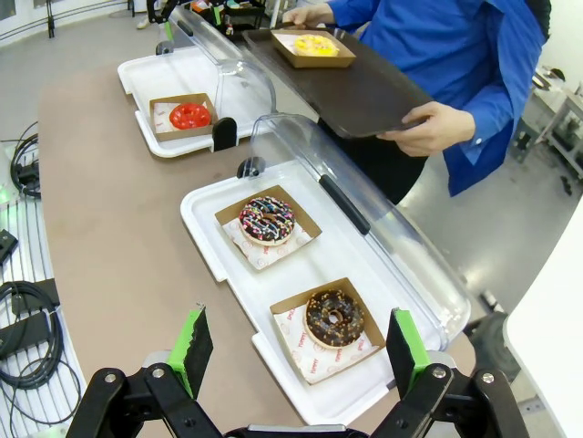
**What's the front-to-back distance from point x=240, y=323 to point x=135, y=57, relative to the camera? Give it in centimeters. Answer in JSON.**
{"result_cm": 186.2}

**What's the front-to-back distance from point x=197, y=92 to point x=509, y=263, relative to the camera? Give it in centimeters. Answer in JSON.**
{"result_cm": 118.3}

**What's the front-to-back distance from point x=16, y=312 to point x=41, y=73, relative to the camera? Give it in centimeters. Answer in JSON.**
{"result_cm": 153.1}

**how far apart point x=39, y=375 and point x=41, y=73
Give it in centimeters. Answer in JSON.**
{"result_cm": 279.7}

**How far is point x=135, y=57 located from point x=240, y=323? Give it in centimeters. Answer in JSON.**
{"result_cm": 274.2}

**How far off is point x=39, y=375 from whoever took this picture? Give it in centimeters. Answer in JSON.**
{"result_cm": 45.1}

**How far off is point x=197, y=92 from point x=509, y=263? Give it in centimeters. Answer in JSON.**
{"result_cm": 222.4}

